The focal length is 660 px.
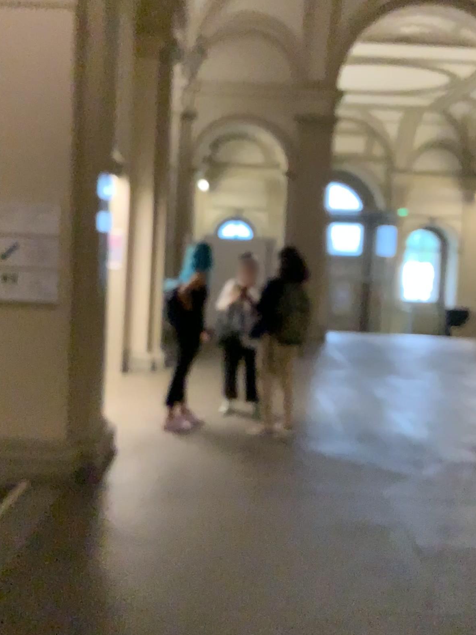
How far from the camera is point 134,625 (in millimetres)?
2785

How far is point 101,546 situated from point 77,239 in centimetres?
199

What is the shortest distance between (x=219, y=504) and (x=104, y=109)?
278 centimetres

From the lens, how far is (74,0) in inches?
168

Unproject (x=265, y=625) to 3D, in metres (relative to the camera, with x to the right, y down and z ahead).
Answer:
(0.11, 1.29, 2.84)

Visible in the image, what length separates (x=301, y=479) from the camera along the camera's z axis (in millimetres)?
4625

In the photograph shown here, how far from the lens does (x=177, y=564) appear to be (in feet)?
10.9

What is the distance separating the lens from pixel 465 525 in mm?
3994

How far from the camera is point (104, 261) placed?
472 centimetres

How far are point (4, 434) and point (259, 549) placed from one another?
1948 mm

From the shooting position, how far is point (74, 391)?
462 cm

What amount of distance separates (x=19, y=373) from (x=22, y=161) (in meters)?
1.40

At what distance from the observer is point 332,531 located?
12.5 ft

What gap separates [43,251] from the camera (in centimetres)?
433

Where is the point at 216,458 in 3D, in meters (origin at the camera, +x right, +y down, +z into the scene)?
(-0.16, 1.05, 4.99)

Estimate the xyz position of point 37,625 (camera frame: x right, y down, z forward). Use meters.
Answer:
(-0.81, 1.25, 2.74)
